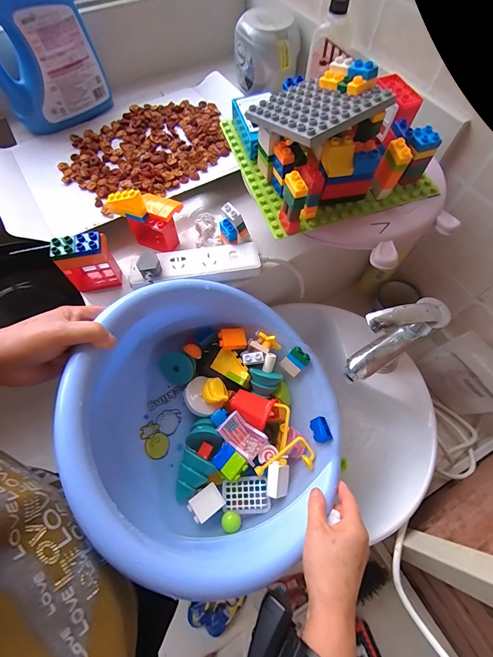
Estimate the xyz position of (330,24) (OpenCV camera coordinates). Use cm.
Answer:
(14.7, -52.9, 52.5)

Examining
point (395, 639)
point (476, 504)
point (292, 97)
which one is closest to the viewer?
point (292, 97)

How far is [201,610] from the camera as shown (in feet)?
3.104

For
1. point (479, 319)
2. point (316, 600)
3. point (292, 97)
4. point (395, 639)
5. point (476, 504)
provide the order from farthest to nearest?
point (479, 319) > point (395, 639) > point (476, 504) > point (292, 97) > point (316, 600)

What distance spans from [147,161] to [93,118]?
0.203m

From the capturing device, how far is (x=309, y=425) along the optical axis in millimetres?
444

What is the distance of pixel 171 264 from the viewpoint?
46.4 centimetres

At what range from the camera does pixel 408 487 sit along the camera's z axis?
18.17 inches

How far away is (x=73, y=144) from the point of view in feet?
1.995

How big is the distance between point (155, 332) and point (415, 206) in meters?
0.411

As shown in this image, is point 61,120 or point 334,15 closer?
point 334,15

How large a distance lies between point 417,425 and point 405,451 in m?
0.048

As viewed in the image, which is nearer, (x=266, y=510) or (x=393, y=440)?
(x=266, y=510)

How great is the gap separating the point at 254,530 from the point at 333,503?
0.352 ft

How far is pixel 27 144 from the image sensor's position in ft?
2.013

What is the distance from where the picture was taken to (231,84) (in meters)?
0.693

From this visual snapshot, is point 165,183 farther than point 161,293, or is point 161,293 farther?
point 165,183

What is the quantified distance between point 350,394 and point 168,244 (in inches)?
16.89

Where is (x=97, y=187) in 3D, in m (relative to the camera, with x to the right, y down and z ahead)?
(-0.273, -0.259, 0.553)

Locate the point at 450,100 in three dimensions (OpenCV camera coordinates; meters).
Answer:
(0.325, -0.364, 0.480)

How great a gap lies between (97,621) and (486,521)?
44.9 centimetres

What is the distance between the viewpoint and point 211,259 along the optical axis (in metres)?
0.467

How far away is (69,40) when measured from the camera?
0.553 meters
